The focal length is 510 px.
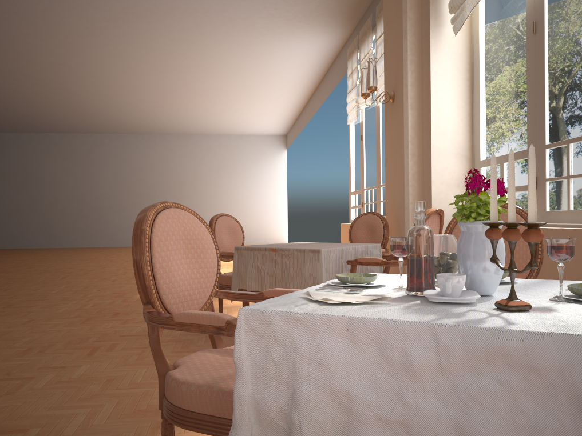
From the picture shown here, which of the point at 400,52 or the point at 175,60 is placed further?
the point at 175,60

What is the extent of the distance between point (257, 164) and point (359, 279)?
56.8 ft

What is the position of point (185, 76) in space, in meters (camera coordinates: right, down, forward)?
(-2.28, -3.06, 11.02)

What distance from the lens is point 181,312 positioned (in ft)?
4.40

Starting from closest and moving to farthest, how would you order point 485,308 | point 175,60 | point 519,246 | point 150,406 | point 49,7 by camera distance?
point 485,308, point 519,246, point 150,406, point 49,7, point 175,60

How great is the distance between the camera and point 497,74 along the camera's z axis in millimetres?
3751

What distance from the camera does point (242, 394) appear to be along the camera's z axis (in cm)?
106

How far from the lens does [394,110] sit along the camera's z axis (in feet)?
14.8

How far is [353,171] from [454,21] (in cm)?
429

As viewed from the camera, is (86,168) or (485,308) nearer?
(485,308)

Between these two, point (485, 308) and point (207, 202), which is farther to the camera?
point (207, 202)

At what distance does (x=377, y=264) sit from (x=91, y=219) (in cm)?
1649

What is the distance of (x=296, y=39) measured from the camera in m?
8.84

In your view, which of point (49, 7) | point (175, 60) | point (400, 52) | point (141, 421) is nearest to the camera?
point (141, 421)

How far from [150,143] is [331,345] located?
711 inches

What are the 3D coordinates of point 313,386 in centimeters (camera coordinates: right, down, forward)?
(4, 33, 98)

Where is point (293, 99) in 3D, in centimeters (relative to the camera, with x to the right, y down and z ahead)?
(6, -307, 1321)

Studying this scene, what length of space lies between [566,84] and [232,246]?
2695mm

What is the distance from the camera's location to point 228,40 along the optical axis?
8.83 metres

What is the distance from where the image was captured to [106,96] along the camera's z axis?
1262cm

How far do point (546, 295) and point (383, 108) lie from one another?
18.3 ft

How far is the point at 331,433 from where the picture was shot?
0.97 metres

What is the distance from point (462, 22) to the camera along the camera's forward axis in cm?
384
